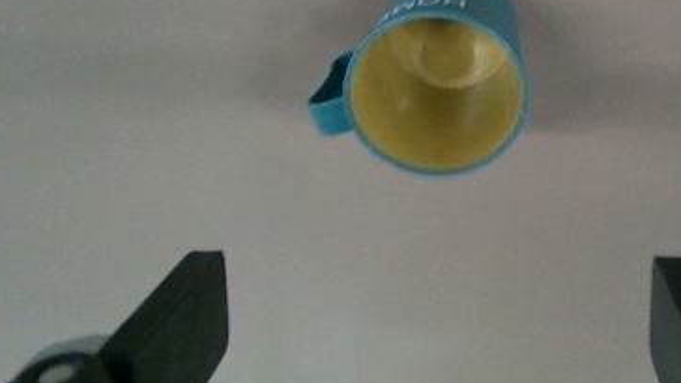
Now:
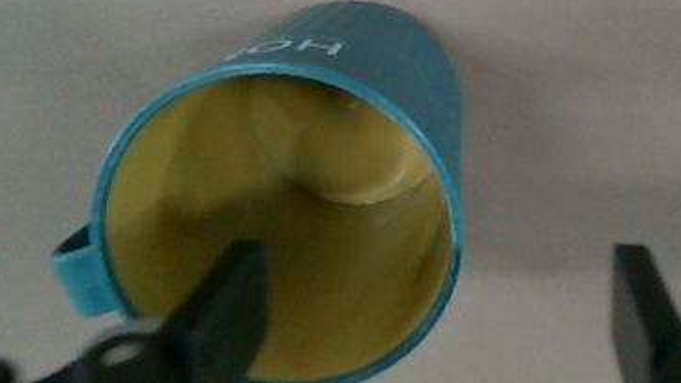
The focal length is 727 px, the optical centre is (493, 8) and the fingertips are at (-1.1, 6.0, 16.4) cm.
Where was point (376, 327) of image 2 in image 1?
[478, 148]
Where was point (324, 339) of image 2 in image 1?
[448, 151]
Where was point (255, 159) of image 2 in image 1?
[397, 65]
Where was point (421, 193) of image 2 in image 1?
[495, 80]
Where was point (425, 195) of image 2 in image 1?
[494, 83]
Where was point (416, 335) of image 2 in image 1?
[500, 150]
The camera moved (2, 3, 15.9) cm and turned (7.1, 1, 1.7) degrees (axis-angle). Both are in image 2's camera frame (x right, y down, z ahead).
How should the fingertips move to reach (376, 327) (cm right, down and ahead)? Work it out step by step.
In image 1: (478, 148)
Lens distortion: small
Without the rotation = (478, 148) rotated by (-7.1, -1, -1.7) degrees = (470, 245)
Shift in x = 470 − 376 = 94 px
Pixels from centre = 470 − 493 = -23 px
Depth = (focal length × move right − pixels from centre × move ahead) ÷ shift = (727 × 2 − (-23) × 15.9) ÷ 94 = (1454 − (-365.7)) ÷ 94 = 1819.7 ÷ 94 = 19.4 cm
Right of the camera = (x − centre x) × depth ÷ focal length = (376 − 493) × 19.4 ÷ 727 = -3.1 cm
Down from the camera = (y − centre y) × depth ÷ focal length = (327 − 8) × 19.4 ÷ 727 = 8.5 cm
Offset = (right, down, depth) − fingertips = (-3.1, 8.5, 19.4) − (-1.1, 6.0, 16.4) = (-2.0, 2.5, 3.0) cm
Between the fingers? no
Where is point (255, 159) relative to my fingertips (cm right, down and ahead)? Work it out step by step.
In image 1: (397, 65)
Lens distortion: small
Without the rotation = (397, 65) rotated by (-7.1, -1, -1.7) degrees = (385, 160)
Shift in x = 385 − 255 = 130 px
Pixels from centre = 385 − 493 = -108 px
Depth = (focal length × move right − pixels from centre × move ahead) ÷ shift = (727 × 2 − (-108) × 15.9) ÷ 130 = (1454 − (-1717.2)) ÷ 130 = 3171.2 ÷ 130 = 24.4 cm
Right of the camera = (x − centre x) × depth ÷ focal length = (255 − 493) × 24.4 ÷ 727 = -8.0 cm
Down from the camera = (y − centre y) × depth ÷ focal length = (159 − 8) × 24.4 ÷ 727 = 5.1 cm
Offset = (right, down, depth) − fingertips = (-8.0, 5.1, 24.4) − (-1.1, 6.0, 16.4) = (-6.9, -0.9, 8.0) cm
Between the fingers? no
